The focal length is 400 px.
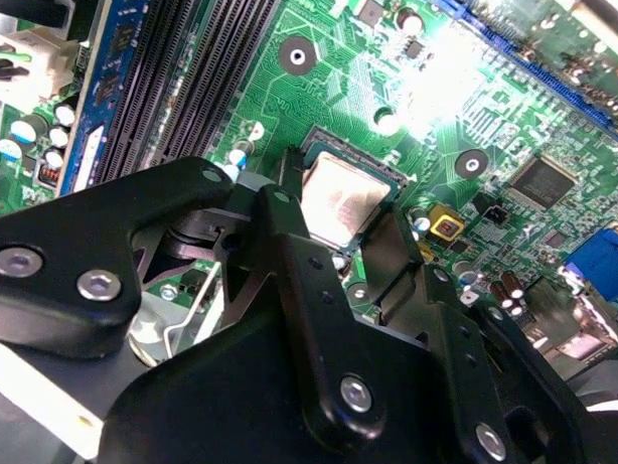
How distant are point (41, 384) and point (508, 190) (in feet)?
0.515

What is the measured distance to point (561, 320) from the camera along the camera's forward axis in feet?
0.534

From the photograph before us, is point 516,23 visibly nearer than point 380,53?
Yes

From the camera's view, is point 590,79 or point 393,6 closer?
point 590,79

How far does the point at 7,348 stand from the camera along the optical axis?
0.202 feet

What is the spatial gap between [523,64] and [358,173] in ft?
0.204

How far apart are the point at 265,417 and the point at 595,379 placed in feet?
0.423

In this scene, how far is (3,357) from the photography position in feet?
0.205

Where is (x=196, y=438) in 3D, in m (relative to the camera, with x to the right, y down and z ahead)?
(-0.016, 0.029, 0.055)

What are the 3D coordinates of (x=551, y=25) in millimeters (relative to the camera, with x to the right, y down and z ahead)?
(44, -37, 70)

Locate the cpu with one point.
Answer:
[340, 199]

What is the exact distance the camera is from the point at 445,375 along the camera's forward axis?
0.083 m

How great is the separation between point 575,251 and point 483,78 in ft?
0.302

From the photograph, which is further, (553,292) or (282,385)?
(553,292)

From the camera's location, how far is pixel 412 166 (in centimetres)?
14.9

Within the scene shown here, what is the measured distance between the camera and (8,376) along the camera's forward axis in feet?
0.209

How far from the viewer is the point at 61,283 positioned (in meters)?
0.064

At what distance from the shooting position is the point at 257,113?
138 millimetres
